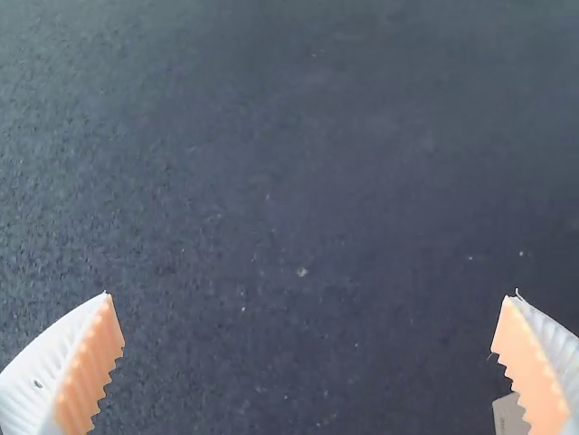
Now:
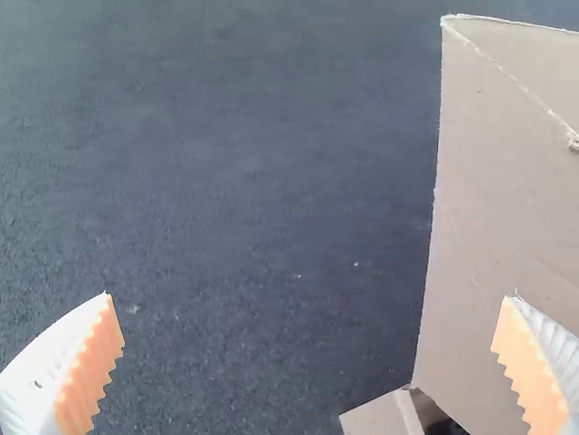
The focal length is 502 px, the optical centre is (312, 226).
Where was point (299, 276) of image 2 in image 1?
[471, 258]
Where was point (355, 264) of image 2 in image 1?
[521, 253]
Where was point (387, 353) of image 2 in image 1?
hidden
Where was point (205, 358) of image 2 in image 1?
[372, 330]
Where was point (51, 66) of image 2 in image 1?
[211, 20]
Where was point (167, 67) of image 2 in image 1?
[341, 39]
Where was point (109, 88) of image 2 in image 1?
[280, 50]
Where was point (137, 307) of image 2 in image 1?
[305, 271]
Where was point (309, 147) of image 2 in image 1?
[482, 136]
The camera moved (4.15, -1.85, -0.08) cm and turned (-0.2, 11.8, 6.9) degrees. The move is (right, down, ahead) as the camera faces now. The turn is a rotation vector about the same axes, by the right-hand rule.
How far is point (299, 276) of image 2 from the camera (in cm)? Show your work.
Same point in image 1: (471, 258)
Lens distortion: too large to triangulate
Depth ≈ 28.4 cm
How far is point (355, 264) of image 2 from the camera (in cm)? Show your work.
Same point in image 1: (521, 253)
Lens distortion: too large to triangulate
Depth ≈ 29.5 cm
